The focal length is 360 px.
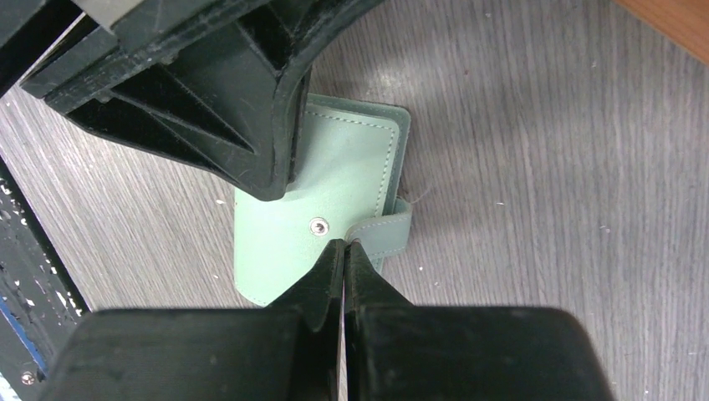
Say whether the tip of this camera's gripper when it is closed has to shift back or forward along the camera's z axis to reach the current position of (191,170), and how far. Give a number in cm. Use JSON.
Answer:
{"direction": "forward", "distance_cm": 4.1}

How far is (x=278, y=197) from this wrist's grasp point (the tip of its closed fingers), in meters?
0.034

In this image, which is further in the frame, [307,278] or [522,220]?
[522,220]

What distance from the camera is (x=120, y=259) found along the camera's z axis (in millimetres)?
223

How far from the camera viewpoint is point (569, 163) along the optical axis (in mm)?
155

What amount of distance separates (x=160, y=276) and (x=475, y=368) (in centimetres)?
23.3

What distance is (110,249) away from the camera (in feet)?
0.726

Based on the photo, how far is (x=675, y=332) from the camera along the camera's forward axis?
0.175m

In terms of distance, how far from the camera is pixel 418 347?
0.032m

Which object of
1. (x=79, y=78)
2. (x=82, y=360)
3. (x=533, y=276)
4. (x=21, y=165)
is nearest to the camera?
(x=82, y=360)

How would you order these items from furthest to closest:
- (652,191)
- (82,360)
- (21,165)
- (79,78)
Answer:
(21,165) → (652,191) → (79,78) → (82,360)

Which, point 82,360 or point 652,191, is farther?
point 652,191

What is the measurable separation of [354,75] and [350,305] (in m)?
0.109

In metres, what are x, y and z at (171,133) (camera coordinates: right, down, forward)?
(-0.059, -0.024, 0.118)

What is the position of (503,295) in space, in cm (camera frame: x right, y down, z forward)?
(7.9, 4.6, 18.4)

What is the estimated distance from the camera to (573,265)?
0.171 meters

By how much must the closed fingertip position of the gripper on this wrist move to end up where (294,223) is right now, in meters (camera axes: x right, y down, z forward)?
(-0.022, -0.010, 0.013)

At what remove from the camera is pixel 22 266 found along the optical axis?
24.0 centimetres

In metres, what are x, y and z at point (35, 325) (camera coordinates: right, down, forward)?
(-0.229, 0.088, 0.260)

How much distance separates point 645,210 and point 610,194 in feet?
0.054

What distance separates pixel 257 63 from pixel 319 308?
60 millimetres

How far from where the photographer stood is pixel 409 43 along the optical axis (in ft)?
0.489

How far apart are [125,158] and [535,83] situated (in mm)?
205

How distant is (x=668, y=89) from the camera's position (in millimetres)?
138

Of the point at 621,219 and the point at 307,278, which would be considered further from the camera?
the point at 621,219

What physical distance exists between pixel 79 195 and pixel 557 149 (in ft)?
0.835

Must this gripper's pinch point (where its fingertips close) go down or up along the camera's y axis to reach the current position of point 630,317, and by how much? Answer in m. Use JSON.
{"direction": "down", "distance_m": 0.038}
